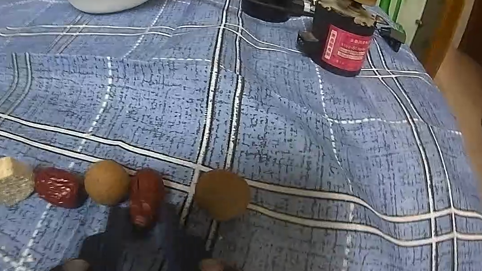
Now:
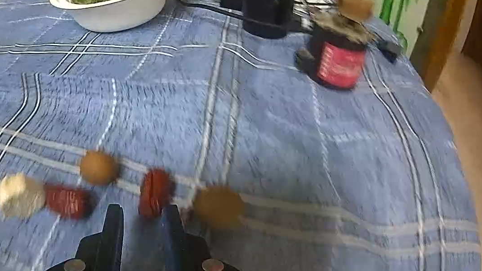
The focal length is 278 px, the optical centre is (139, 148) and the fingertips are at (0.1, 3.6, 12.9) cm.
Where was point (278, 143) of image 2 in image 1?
[284, 124]
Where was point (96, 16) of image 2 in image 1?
out of view
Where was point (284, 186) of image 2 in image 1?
[292, 170]
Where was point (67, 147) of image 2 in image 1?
[59, 129]
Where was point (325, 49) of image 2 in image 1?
[330, 31]
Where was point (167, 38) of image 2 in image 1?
[164, 19]
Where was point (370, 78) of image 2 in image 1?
[374, 64]
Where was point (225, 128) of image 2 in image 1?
[229, 107]
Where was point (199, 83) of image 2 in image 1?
[201, 61]
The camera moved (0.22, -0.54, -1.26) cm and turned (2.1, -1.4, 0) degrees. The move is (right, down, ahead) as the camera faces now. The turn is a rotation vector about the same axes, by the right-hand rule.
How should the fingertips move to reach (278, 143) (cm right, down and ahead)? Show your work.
In image 1: (284, 124)
Lens distortion: too large to triangulate
Depth by eye ≈ 15.4 cm
Right of the camera ≈ 8.4 cm
Down from the camera ≈ -0.3 cm
Offset = (right, down, depth) - fingertips = (8.4, -0.3, 15.4) - (0.1, 3.6, 12.9) = (8.3, -3.9, 2.5) cm
Would the fingertips close on that exact spot? no
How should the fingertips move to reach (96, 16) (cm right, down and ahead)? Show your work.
In image 1: out of view, so can't triangulate
Depth by eye ≈ 26.3 cm
Right of the camera ≈ -4.4 cm
Down from the camera ≈ -13.7 cm
Offset = (right, down, depth) - fingertips = (-4.4, -13.7, 26.3) - (0.1, 3.6, 12.9) = (-4.5, -17.3, 13.4) cm
Would the fingertips close on that exact spot? no
